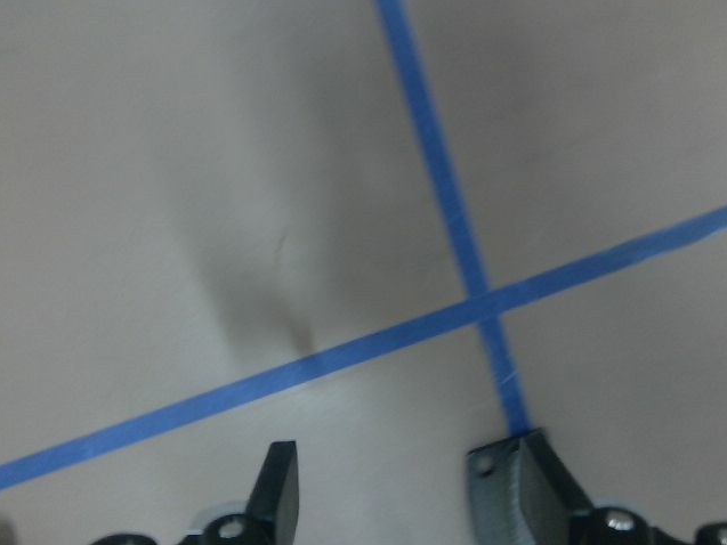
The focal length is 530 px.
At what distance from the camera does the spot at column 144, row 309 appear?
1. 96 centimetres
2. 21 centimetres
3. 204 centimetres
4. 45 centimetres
2
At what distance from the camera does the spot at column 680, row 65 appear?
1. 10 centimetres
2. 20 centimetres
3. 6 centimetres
2
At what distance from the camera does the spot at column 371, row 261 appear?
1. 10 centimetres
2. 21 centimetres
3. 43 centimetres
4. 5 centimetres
2
